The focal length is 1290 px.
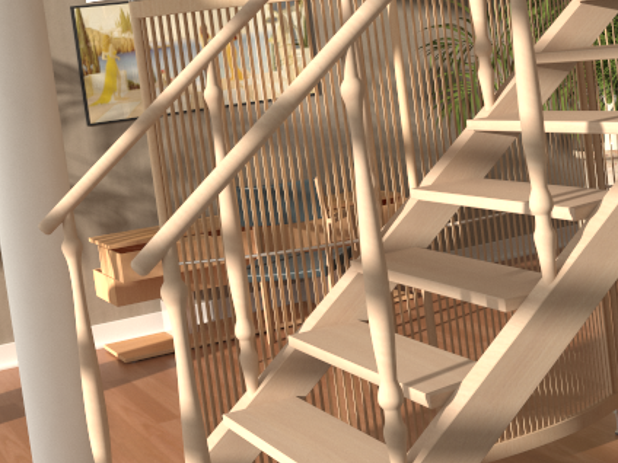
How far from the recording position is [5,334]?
6941 mm

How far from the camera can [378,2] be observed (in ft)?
8.62

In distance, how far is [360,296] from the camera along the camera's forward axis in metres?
3.68

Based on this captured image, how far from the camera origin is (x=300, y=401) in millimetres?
3569

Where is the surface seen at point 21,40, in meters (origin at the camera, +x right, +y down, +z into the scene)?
(-0.76, -0.51, 3.54)

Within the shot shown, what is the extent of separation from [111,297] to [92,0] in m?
2.62

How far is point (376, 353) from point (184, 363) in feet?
1.34

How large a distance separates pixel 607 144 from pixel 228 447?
3904 millimetres

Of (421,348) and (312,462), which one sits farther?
(421,348)

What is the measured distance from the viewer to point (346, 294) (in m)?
3.66

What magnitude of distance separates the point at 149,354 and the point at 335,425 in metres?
3.46

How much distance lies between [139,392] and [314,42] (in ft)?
7.91

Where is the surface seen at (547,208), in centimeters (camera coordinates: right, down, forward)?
(52, -5, 281)

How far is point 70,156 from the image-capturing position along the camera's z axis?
275 inches

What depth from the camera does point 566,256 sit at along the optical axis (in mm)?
2874

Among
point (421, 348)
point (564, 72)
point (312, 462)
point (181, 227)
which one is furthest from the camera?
point (564, 72)

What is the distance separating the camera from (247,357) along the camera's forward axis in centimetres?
358

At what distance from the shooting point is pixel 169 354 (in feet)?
22.0

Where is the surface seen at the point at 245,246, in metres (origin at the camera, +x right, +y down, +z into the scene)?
(-0.31, 0.07, 6.56)

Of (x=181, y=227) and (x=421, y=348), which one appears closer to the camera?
(x=181, y=227)

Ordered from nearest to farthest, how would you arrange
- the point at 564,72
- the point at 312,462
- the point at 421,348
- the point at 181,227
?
the point at 181,227, the point at 312,462, the point at 421,348, the point at 564,72

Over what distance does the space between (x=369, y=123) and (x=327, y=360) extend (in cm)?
71
